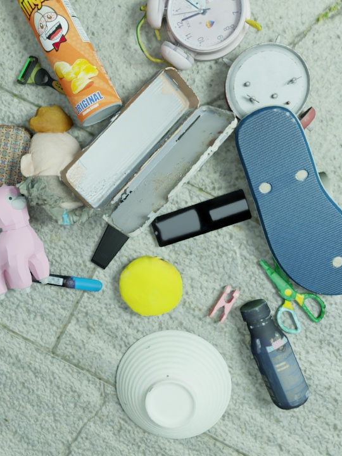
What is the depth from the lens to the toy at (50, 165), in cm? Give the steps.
Opposite edges: (40, 107), (63, 225)
Actual size parallel to the image plane ≈ 17.0 cm
Apparent size = √((63 − 40)² + (225 − 107)²) = 120 px
Focal length ≈ 580 px
Depth = focal length × actual size ÷ apparent size = 580 × 17.0 ÷ 120 = 82.2 cm
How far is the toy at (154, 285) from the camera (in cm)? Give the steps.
Opposite edges: (119, 285), (182, 285)
Actual size parallel to the image plane ≈ 9.4 cm
Apparent size = 182 − 119 = 63 px
Depth = focal length × actual size ÷ apparent size = 580 × 9.4 ÷ 63 = 86.5 cm
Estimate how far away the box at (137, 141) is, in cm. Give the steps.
Opposite edges: (191, 89), (85, 205)
Actual size parallel to the image plane ≈ 20.7 cm
Apparent size = √((191 − 85)² + (205 − 89)²) = 157 px
Depth = focal length × actual size ÷ apparent size = 580 × 20.7 ÷ 157 = 76.5 cm
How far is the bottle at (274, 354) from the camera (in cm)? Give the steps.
Opposite edges: (251, 300), (296, 408)
Actual size parallel to the image plane ≈ 16.8 cm
Apparent size = √((296 − 251)² + (408 − 300)²) = 117 px
Depth = focal length × actual size ÷ apparent size = 580 × 16.8 ÷ 117 = 83.3 cm
